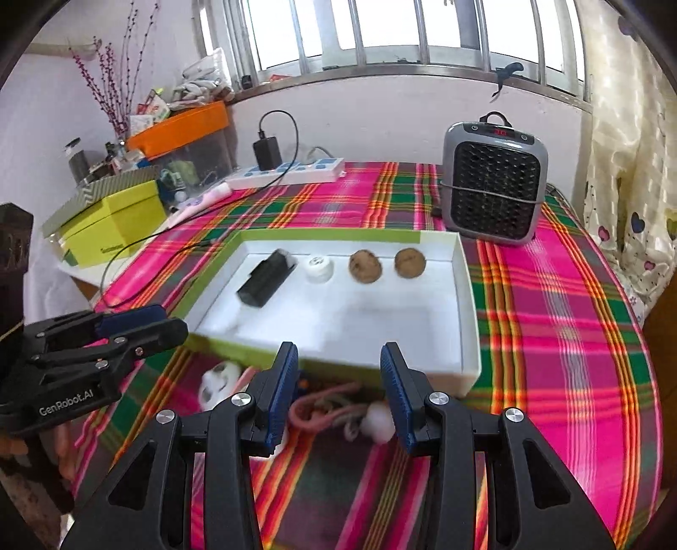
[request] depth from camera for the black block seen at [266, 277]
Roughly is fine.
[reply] Looking through the camera, the black block seen at [266, 277] is about 24 centimetres away.
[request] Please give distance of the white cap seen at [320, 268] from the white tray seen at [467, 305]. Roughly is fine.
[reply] The direct distance between the white cap seen at [320, 268] and the white tray seen at [467, 305] works out to 13 centimetres.
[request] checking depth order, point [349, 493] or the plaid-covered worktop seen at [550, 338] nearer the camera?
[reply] Depth-wise, of point [349, 493] and the plaid-covered worktop seen at [550, 338], the nearer is point [349, 493].
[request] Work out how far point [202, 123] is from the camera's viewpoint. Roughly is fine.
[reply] The z-distance from the camera to point [202, 123] is 47 centimetres.
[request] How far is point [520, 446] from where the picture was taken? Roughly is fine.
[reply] Point [520, 446] sits 5 centimetres from the camera.
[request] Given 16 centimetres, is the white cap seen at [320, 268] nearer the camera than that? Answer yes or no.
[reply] no
